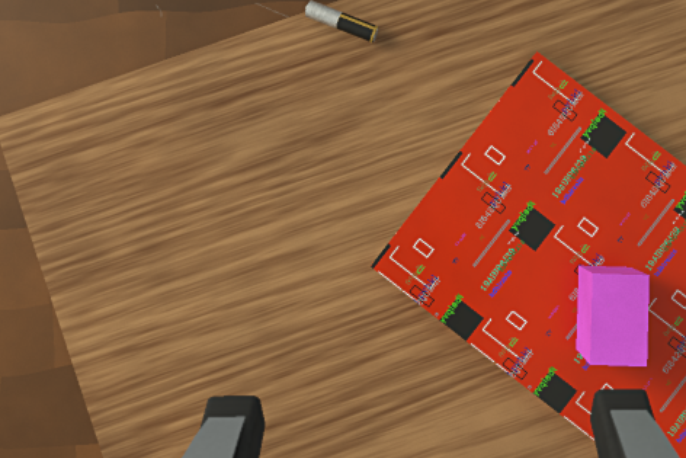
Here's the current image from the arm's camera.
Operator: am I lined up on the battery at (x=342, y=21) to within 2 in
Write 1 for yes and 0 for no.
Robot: 0
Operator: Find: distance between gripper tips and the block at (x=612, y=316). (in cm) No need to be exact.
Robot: Something like 28 cm.
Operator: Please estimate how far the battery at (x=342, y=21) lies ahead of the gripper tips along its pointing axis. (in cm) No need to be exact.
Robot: Looks like 32 cm.
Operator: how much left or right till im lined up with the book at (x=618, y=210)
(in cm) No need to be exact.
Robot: Roughly 12 cm right.
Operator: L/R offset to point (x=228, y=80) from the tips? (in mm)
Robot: It's 116 mm left.
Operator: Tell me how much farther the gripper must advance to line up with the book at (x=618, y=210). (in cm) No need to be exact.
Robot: Close to 25 cm.
